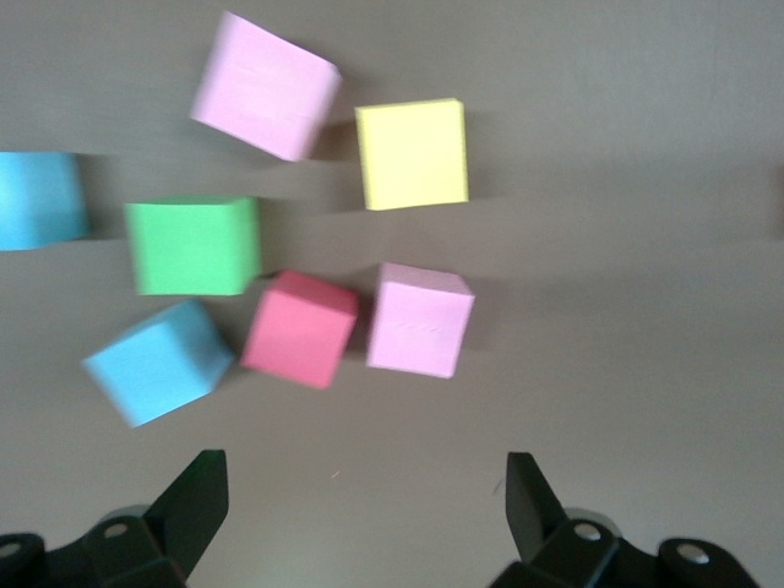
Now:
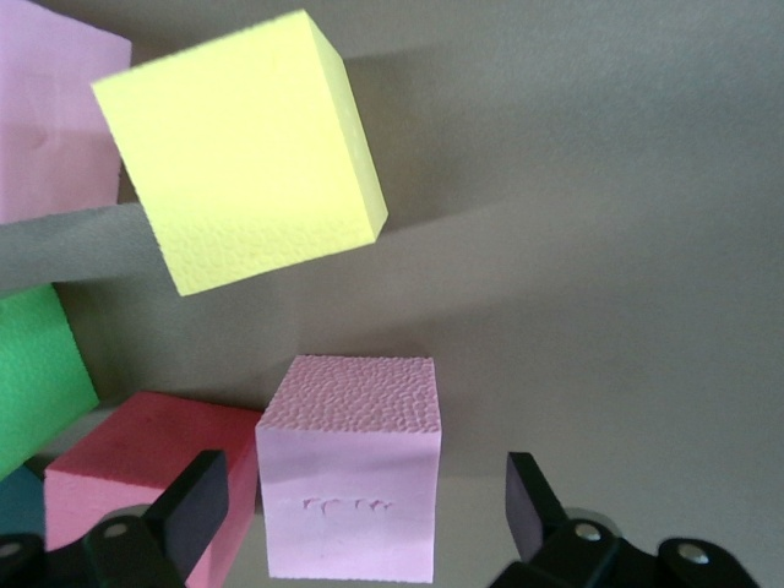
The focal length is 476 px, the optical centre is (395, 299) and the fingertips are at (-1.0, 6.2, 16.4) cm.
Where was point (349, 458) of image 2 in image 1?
[426, 304]
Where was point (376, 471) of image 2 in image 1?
[438, 312]
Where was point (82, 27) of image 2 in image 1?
[327, 65]
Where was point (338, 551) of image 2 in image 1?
[409, 354]
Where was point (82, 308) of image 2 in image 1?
[267, 214]
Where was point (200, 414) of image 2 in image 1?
[324, 285]
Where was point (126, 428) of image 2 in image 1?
[294, 283]
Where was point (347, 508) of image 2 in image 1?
[419, 331]
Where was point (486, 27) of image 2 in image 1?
[527, 108]
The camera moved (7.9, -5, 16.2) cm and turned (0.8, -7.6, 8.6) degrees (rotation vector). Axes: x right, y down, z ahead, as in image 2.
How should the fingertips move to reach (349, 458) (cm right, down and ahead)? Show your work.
In image 1: (426, 304)
Lens distortion: small
With the camera's turn undone = (426, 304) rotated by (-0.8, 7.6, -8.6) degrees = (491, 301)
Shift in y = 301 − 458 = -157 px
Pixels from centre = 301 − 299 = 2 px
Depth = (focal length × move down − pixels from centre × move ahead) ÷ shift = (476 × (-5) − 2 × 16.2) ÷ (-157) = (-2380 − 32.4) ÷ (-157) = -2412.4 ÷ (-157) = 15.4 cm
Right of the camera = (x − centre x) × depth ÷ focal length = (349 − 395) × 15.4 ÷ 476 = -1.5 cm
Down from the camera = (y − centre y) × depth ÷ focal length = (458 − 299) × 15.4 ÷ 476 = 5.1 cm
Offset = (right, down, depth) − fingertips = (-1.5, 5.1, 15.4) − (-1.0, 6.2, 16.4) = (-0.5, -1.1, -1.0) cm
Between the fingers? maybe
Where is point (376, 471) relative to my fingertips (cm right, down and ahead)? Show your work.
In image 1: (438, 312)
Lens distortion: small
With the camera's turn undone = (438, 312) rotated by (-0.8, 7.6, -8.6) degrees = (505, 307)
Shift in y = 307 − 471 = -164 px
Pixels from centre = 307 − 299 = 8 px
Depth = (focal length × move down − pixels from centre × move ahead) ÷ shift = (476 × (-5) − 8 × 16.2) ÷ (-164) = (-2380 − 129.6) ÷ (-164) = -2509.6 ÷ (-164) = 15.3 cm
Right of the camera = (x − centre x) × depth ÷ focal length = (376 − 395) × 15.3 ÷ 476 = -0.6 cm
Down from the camera = (y − centre y) × depth ÷ focal length = (471 − 299) × 15.3 ÷ 476 = 5.5 cm
Offset = (right, down, depth) − fingertips = (-0.6, 5.5, 15.3) − (-1.0, 6.2, 16.4) = (0.4, -0.7, -1.1) cm
Between the fingers? yes
